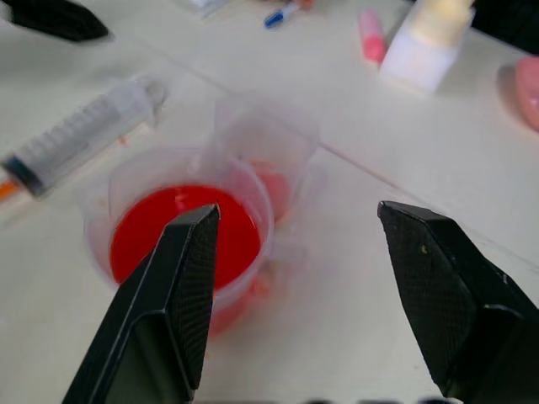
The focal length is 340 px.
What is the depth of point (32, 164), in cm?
26.8
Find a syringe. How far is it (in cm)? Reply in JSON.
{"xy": [64, 147], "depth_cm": 28.6}
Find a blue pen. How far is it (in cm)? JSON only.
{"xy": [270, 24], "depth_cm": 46.6}
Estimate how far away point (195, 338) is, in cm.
7.2
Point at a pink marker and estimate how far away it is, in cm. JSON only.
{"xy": [373, 42], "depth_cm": 47.6}
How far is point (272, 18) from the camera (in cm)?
46.7
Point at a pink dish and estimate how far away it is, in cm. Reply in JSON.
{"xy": [525, 88], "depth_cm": 44.2}
